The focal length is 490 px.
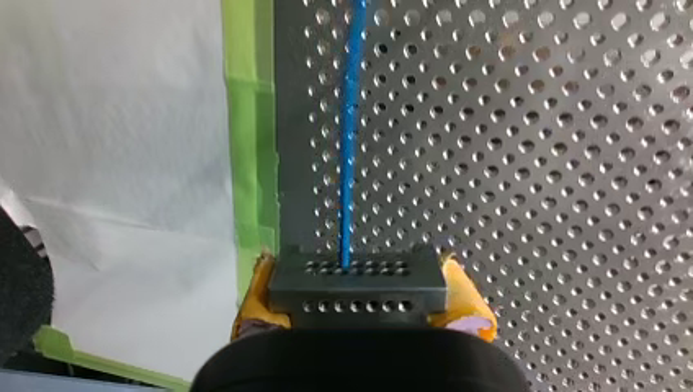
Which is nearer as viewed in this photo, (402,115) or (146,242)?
(402,115)

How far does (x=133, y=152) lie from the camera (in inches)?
17.36

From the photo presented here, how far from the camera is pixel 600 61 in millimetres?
294

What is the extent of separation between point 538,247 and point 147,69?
1.091 ft

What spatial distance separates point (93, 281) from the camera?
1.781 feet

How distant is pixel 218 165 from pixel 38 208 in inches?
10.11

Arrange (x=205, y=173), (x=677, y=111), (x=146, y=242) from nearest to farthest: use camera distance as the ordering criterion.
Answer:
1. (x=677, y=111)
2. (x=205, y=173)
3. (x=146, y=242)

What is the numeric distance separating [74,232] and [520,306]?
45.1cm

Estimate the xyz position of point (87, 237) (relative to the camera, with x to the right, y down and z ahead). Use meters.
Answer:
(-0.274, 0.029, 0.519)

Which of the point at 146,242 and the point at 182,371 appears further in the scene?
the point at 182,371

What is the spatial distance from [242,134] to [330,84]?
8.7cm

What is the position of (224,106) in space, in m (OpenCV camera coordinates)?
(-0.097, -0.081, 0.387)

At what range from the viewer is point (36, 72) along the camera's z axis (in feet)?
1.423

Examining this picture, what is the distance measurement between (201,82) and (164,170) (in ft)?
0.320

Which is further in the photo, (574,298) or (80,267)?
(80,267)

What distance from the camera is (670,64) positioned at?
0.933ft

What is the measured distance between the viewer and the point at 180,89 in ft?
1.287

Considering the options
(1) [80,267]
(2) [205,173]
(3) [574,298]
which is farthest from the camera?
(1) [80,267]

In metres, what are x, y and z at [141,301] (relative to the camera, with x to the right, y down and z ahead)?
(-0.221, 0.098, 0.526)

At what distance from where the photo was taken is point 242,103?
0.377 meters

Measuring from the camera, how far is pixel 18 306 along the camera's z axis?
547mm

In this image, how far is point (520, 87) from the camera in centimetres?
31.4

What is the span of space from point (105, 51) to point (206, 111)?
0.097 metres
